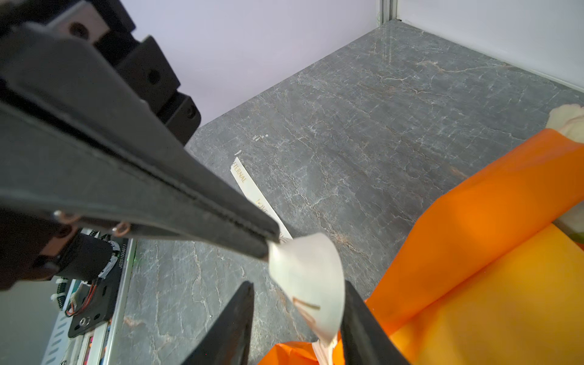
Do we move right or left to line up with the orange wrapping sheet at (508, 202)? -> right
After going 10 centimetres forward, am I still short of the orange wrapping sheet at (508, 202)? Reply YES or NO. -> NO
